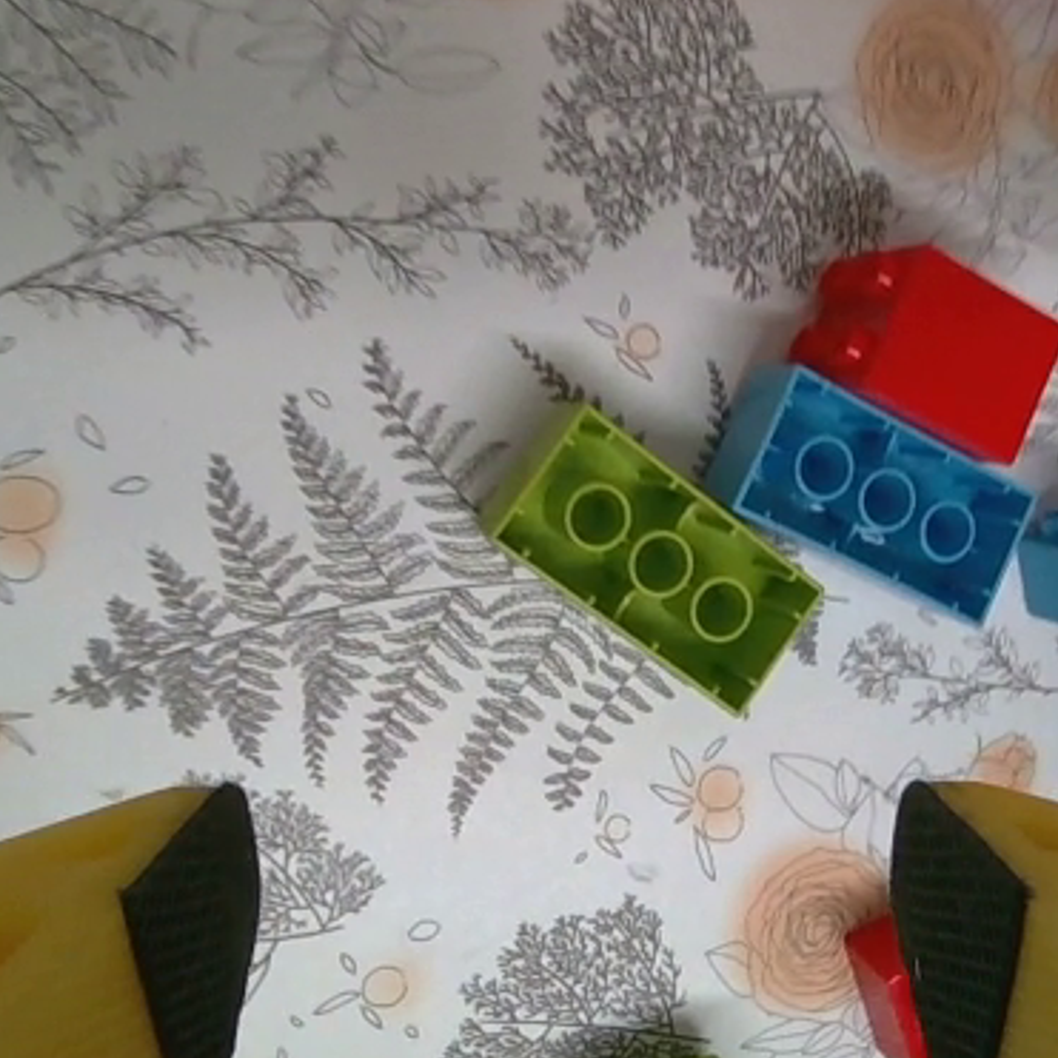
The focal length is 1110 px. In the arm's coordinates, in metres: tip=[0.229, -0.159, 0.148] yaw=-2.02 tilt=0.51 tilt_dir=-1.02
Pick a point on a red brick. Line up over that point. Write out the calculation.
Red brick: pixel (942, 349)
Spot straight below the gripper: (376, 586)
Gap right in the picture ≈ 0.108 m
Gap up in the picture ≈ 0.045 m
Picture right, in the arm's axes = (cos(yaw), sin(yaw)) = (cos(-2.02), sin(-2.02)) = (-0.434, -0.901)
Picture up, in the arm's axes = (-sin(yaw), cos(yaw)) = (0.901, -0.434)
Move = gap right × picture right + gap up × picture up = 0.108 × (-0.434, -0.901) + 0.045 × (0.901, -0.434) = (-0.006, -0.117) m
Target = tip + move = (0.229, -0.159) + (-0.006, -0.117) = (0.223, -0.276) m
Distance to move = √((-0.006)² + (-0.117)²) = 0.117 m
Lined up to begin with (within 0.02 m)? 0.117 ≥ 0.02, so no
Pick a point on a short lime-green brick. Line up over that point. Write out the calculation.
Short lime-green brick: pixel (651, 557)
Spot straight below the gripper: (376, 586)
Gap right in the picture ≈ 0.053 m
Gap up in the picture ≈ 0.005 m
Picture right, in the arm's axes = (cos(yaw), sin(yaw)) = (cos(-2.02), sin(-2.02)) = (-0.434, -0.901)
Picture up, in the arm's axes = (-sin(yaw), cos(yaw)) = (0.901, -0.434)
Move = gap right × picture right + gap up × picture up = 0.053 × (-0.434, -0.901) + 0.005 × (0.901, -0.434) = (-0.018, -0.050) m
Target = tip + move = (0.229, -0.159) + (-0.018, -0.050) = (0.211, -0.209) m
Distance to move = √((-0.018)² + (-0.050)²) = 0.053 m
Lined up to begin with (within 0.02 m)? 0.053 ≥ 0.02, so no
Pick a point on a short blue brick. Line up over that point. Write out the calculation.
Short blue brick: pixel (879, 491)
Spot straight below the gripper: (376, 586)
Gap right in the picture ≈ 0.103 m
Gap up in the picture ≈ 0.016 m
Picture right, in the arm's axes = (cos(yaw), sin(yaw)) = (cos(-2.02), sin(-2.02)) = (-0.434, -0.901)
Picture up, in the arm's axes = (-sin(yaw), cos(yaw)) = (0.901, -0.434)
Move = gap right × picture right + gap up × picture up = 0.103 × (-0.434, -0.901) + 0.016 × (0.901, -0.434) = (-0.030, -0.100) m
Target = tip + move = (0.229, -0.159) + (-0.030, -0.100) = (0.199, -0.259) m
Distance to move = √((-0.030)² + (-0.100)²) = 0.104 m
Lined up to begin with (within 0.02 m)? 0.104 ≥ 0.02, so no
